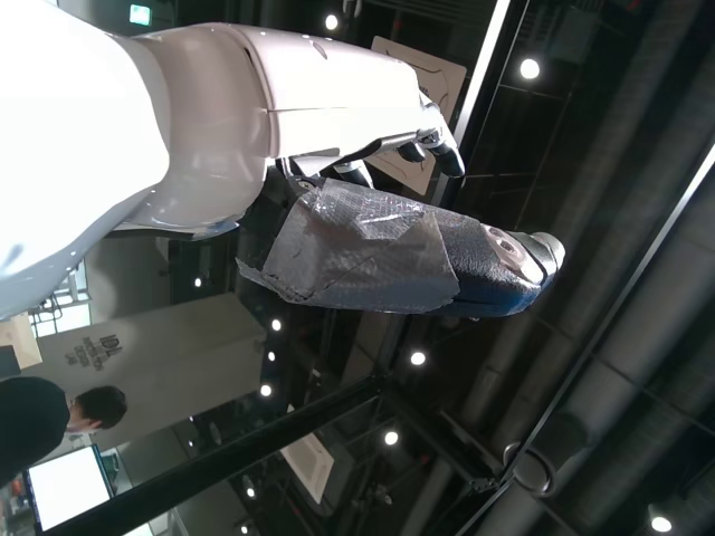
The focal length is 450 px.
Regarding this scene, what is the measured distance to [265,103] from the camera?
13.5 centimetres

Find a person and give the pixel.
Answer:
(46, 413)

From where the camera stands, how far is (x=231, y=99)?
131mm
